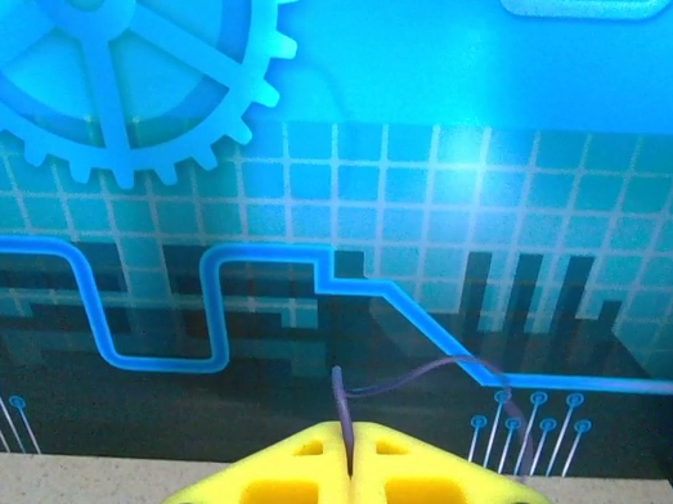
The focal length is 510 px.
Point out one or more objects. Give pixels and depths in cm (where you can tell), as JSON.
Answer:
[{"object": "blue backdrop", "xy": [445, 206], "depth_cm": 40.2}, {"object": "thin purplish wire", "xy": [411, 378]}]

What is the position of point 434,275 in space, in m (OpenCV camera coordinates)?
(0.085, 0.021, 0.437)

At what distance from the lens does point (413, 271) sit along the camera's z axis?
0.436 m

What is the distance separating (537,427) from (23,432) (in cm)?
57.3

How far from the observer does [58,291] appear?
467 mm

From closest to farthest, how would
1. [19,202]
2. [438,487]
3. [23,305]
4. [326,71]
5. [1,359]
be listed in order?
[438,487], [326,71], [19,202], [23,305], [1,359]

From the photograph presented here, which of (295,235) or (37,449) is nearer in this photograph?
(295,235)

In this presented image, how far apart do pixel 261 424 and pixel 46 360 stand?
23.0cm

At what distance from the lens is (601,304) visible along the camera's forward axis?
0.441 metres

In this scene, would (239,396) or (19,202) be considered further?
(239,396)

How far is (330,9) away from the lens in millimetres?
335

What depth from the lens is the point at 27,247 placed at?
444mm

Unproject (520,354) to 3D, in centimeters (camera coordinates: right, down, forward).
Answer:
(17.6, 9.8, 47.6)

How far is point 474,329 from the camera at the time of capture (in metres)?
0.465

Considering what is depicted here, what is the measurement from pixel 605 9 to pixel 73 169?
0.402m

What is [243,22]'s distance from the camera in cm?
34.3

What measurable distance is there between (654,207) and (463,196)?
149 mm

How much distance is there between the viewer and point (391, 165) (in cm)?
38.7
